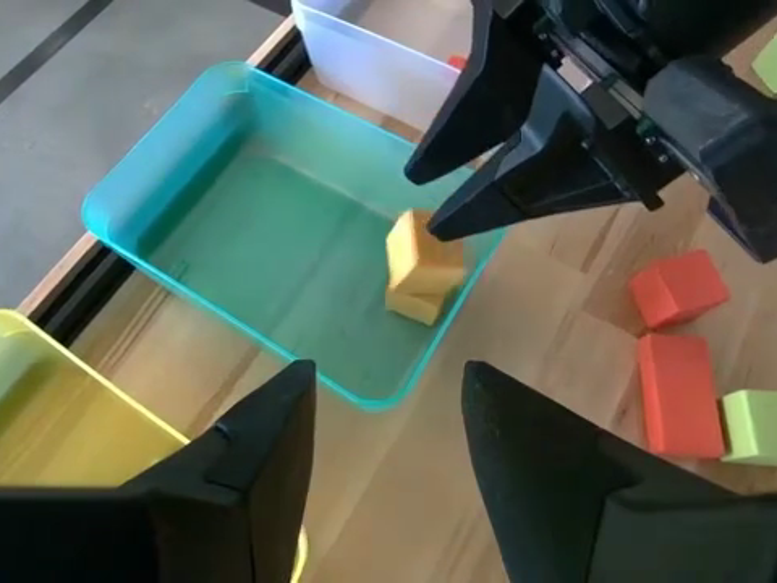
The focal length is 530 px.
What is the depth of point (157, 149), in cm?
28.1
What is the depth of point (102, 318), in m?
0.303
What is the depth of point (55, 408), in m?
0.281
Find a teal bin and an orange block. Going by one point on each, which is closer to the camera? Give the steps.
Teal bin: pixel (203, 195), depth ≈ 33.0 cm
Orange block: pixel (423, 268), depth ≈ 25.1 cm
Depths: 25.1 < 33.0
Answer: orange block
